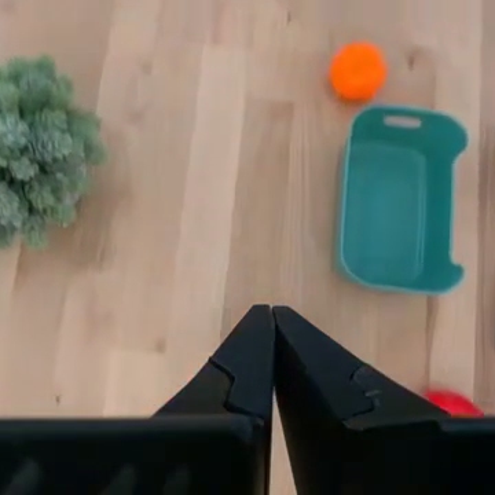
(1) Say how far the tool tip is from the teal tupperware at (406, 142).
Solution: 36.8 cm
